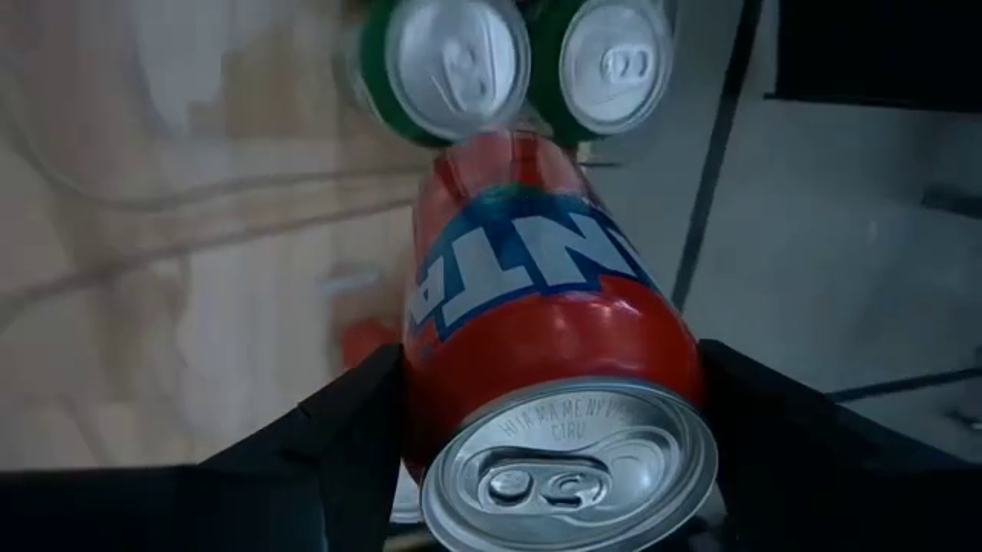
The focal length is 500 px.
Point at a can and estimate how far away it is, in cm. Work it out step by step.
Location: (560, 451)
Edges: (404, 341), (694, 341)
Span in the image = 694 - 404 = 290 px
True span ≈ 5.3 cm
Distance = focal length · true span / span in the image = 500 · 5.3 / 290 = 9.1 cm
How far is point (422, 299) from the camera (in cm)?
10.0
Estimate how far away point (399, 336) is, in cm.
32.1
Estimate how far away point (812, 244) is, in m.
1.714
